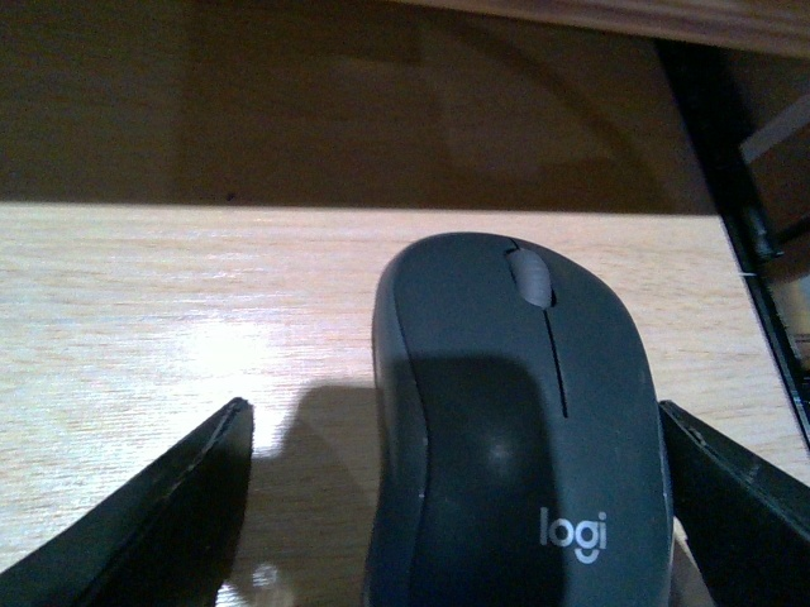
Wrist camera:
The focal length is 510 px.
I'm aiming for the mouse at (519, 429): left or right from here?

It's right for the mouse at (519, 429).

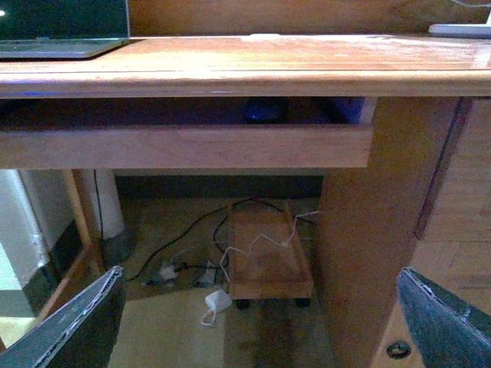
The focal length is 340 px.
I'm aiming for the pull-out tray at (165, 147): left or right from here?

It's left for the pull-out tray at (165, 147).

